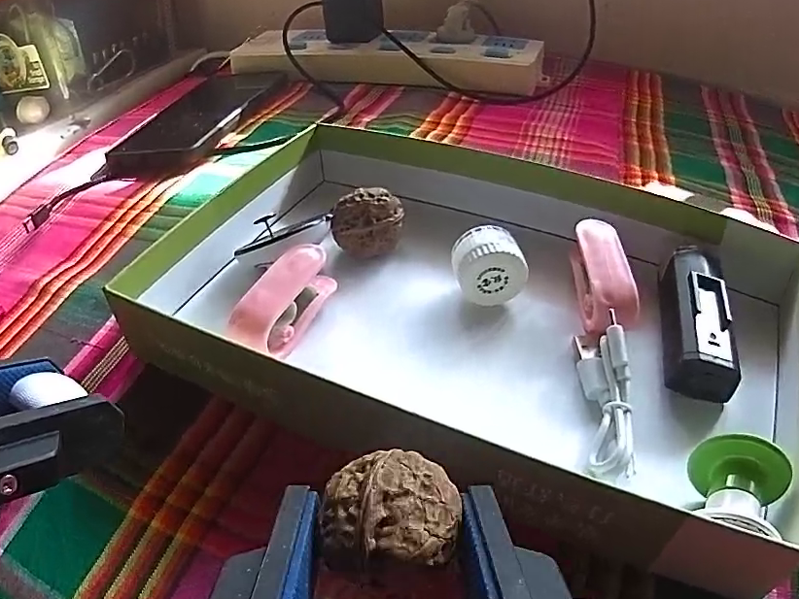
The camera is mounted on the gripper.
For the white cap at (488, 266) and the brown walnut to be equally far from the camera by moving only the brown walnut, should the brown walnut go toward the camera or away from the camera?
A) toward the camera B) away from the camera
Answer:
B
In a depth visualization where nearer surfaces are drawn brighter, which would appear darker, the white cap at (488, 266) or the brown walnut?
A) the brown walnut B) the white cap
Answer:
B
